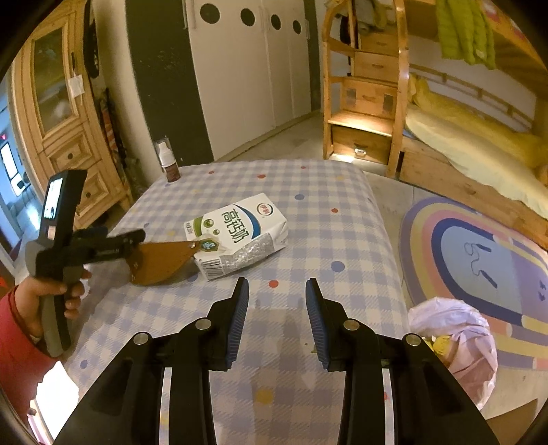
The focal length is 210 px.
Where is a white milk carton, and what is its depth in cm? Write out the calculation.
Location: (240, 233)
Opposite edges: (198, 250), (285, 218)
Span in pixels = √((285 − 198)² + (250 − 218)²) = 93 px
Physical span ≈ 9.6 cm
Distance = focal length × physical span / span in pixels = 210 × 9.6 / 93 = 21.7 cm
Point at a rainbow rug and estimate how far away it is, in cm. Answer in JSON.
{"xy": [455, 252], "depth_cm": 68.5}
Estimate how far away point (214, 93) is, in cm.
107.6
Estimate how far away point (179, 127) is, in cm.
99.4
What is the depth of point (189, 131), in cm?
106.3
